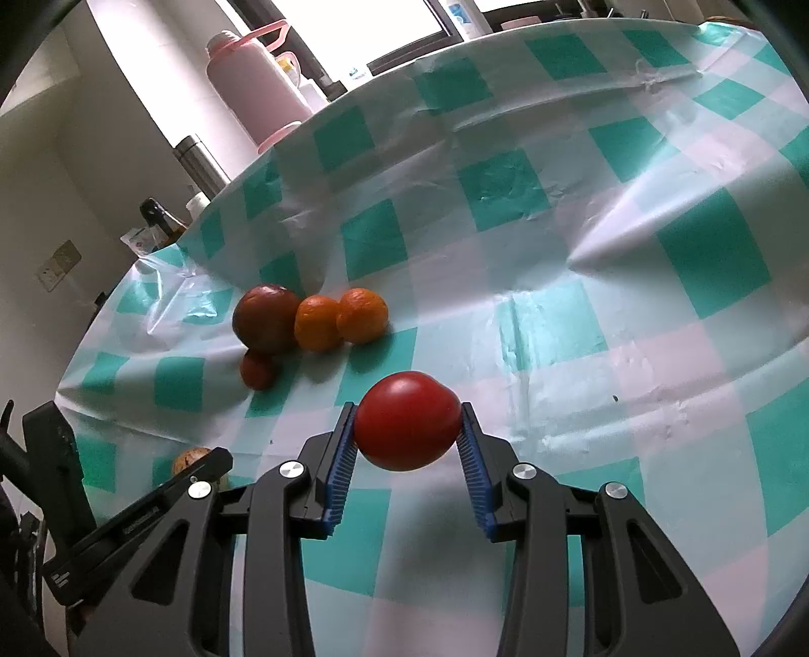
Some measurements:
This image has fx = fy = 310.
If the camera fired its flash, would the large dark red fruit near (408, 418) catch less of that light than the yellow fruit near (360, 309)? No
If a scanner read this picture from top to bottom, which of the yellow fruit near (360, 309) or the large dark red fruit near (408, 418) would get scanned first? The yellow fruit
